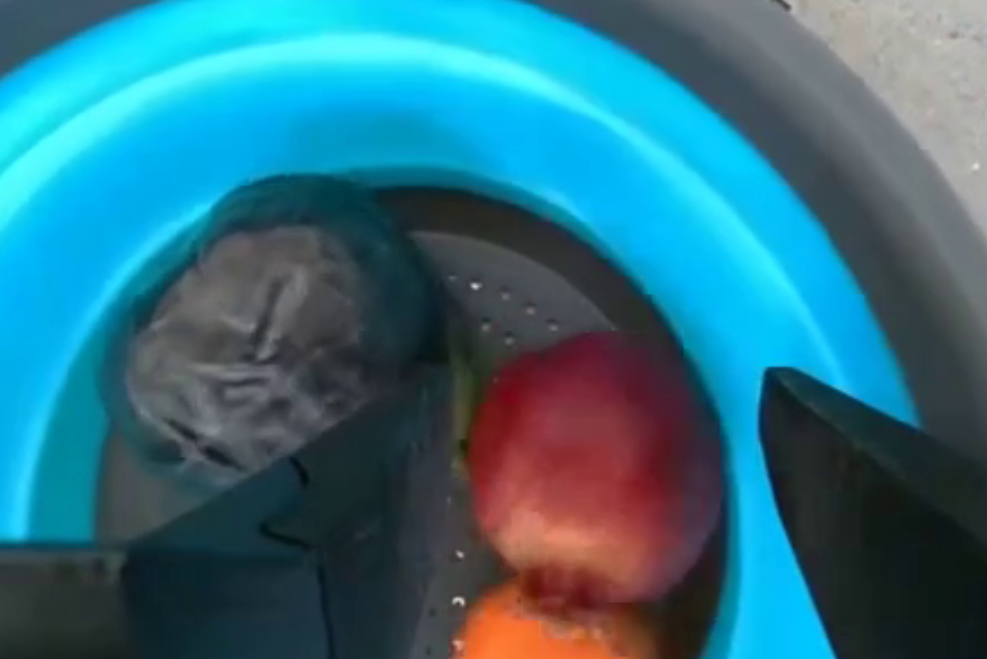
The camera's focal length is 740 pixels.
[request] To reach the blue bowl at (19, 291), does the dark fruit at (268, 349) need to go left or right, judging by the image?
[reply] left
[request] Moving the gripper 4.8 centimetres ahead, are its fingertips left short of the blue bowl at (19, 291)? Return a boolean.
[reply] false
